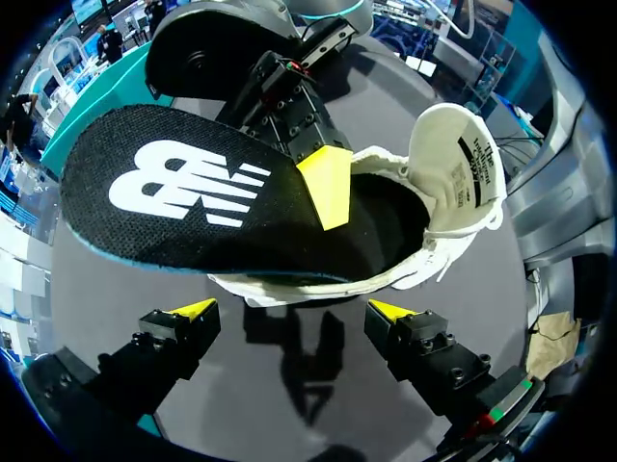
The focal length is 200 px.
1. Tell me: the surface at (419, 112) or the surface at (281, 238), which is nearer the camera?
The surface at (281, 238).
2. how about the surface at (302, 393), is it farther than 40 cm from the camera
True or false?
False.
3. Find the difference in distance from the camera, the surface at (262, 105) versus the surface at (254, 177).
About 3.1 cm.
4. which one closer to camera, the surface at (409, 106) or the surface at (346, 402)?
The surface at (346, 402).
